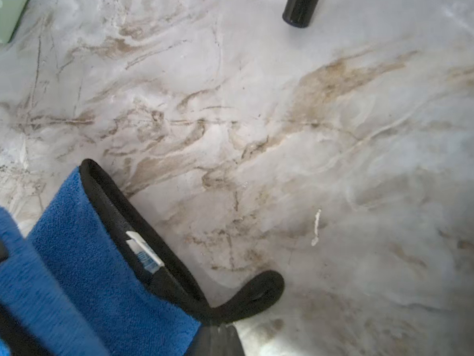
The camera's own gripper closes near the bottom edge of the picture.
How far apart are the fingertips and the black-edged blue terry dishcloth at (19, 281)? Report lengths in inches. Measured from the fingertips, the black-edged blue terry dishcloth at (19, 281) is 3.3 inches away.
